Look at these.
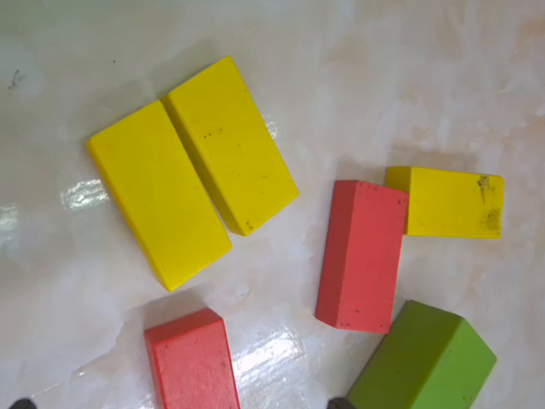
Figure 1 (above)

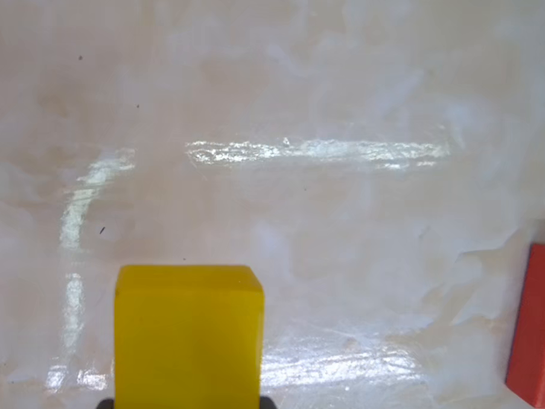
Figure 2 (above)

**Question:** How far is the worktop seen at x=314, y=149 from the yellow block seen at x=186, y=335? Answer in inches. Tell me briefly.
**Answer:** roughly 4.0 inches

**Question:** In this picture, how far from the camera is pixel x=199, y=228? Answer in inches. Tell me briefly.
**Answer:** 6.2 inches.

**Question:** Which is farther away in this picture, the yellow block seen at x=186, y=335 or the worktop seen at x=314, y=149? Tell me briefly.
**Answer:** My answer is the worktop.

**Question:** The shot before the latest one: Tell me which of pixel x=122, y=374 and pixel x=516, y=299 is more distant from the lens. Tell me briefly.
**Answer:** Pixel x=516, y=299 is further away.

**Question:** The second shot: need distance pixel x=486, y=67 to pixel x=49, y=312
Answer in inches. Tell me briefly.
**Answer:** Straight line: 7.6 inches.

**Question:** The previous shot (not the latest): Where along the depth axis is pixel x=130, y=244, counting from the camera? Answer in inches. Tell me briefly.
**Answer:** Maybe 6.0 inches.

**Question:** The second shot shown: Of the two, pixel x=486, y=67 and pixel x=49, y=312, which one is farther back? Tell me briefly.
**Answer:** Pixel x=486, y=67, by depth.

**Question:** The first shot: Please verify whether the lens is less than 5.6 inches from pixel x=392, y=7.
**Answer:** No

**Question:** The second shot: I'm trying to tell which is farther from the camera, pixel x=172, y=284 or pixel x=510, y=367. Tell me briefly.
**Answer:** It would be pixel x=510, y=367.

